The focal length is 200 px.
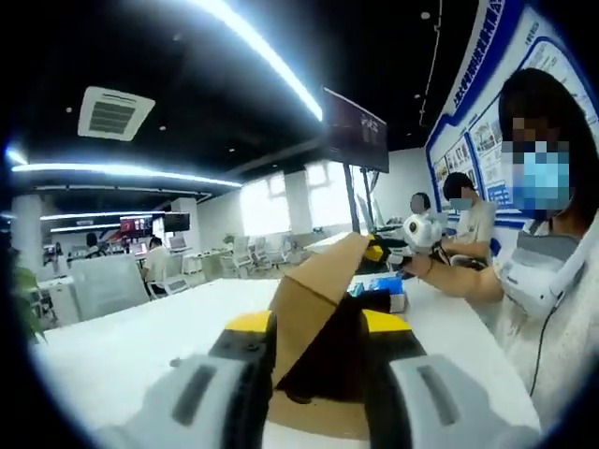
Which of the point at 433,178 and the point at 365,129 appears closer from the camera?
the point at 365,129

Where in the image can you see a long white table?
(140, 337)

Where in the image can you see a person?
[520,333]

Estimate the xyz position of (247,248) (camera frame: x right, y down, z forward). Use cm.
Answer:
(-126.4, 40.7, 360.2)

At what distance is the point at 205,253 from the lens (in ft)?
11.092

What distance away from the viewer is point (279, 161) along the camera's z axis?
14.445 ft

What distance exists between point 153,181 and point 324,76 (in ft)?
13.758

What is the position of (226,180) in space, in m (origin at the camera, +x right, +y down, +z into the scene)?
(-2.254, -1.221, 4.664)

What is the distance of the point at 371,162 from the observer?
1003 millimetres

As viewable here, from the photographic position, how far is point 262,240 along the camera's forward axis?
14.025ft

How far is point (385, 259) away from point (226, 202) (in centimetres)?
585.6

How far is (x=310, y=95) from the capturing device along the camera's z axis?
6.481ft

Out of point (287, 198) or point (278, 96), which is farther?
point (287, 198)

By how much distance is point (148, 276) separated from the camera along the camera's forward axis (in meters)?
1.897

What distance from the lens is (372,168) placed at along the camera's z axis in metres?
1.023

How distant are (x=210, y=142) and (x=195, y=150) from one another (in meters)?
0.341

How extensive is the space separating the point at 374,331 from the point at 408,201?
4.631m

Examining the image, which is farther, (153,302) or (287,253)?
(287,253)

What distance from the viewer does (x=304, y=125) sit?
10.195 ft

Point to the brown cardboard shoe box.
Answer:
[314,290]
